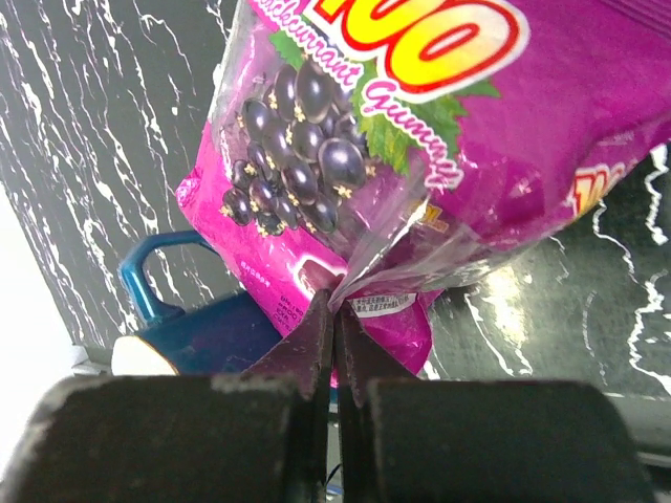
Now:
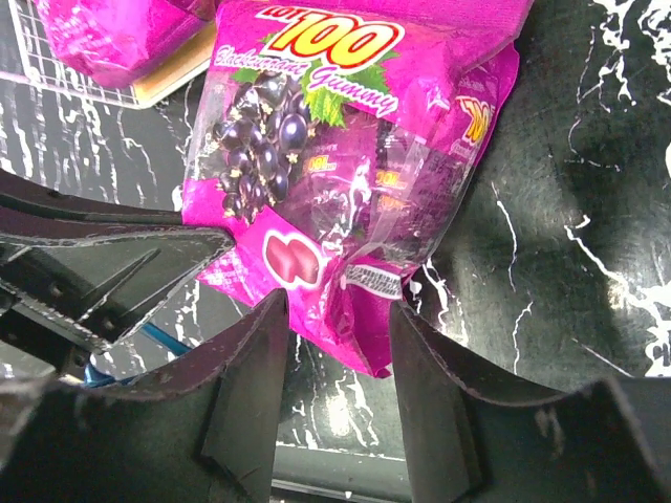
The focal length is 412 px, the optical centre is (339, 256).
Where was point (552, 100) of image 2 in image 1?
out of view
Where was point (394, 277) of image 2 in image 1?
moved
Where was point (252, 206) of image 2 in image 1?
moved
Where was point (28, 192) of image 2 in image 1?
moved
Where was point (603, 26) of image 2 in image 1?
out of view
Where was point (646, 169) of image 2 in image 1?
out of view
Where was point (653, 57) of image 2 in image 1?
out of view
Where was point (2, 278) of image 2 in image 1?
moved
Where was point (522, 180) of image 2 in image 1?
out of view
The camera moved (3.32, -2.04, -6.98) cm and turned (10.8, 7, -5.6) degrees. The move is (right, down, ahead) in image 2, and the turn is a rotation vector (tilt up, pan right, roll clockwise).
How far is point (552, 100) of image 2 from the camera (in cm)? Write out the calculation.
Same point in image 1: out of view, so can't triangulate
Depth ≈ 18.0 cm
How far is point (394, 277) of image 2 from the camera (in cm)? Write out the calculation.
Same point in image 1: it moved, so can't triangulate
Depth ≈ 18.1 cm
